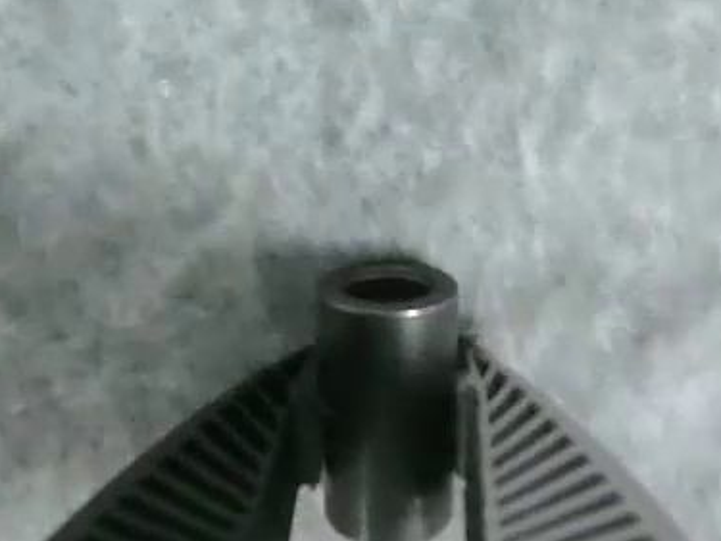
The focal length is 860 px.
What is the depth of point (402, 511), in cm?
11.2
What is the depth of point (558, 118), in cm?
10.6
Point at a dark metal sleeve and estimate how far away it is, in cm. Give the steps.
Pixel: (385, 399)
Opposite edges: (316, 401), (456, 401)
Apparent size = 456 - 316 = 140 px
Actual size ~ 1.8 cm
Depth = focal length * actual size / apparent size = 860 * 1.8 / 140 = 11.1 cm
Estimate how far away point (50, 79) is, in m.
0.11
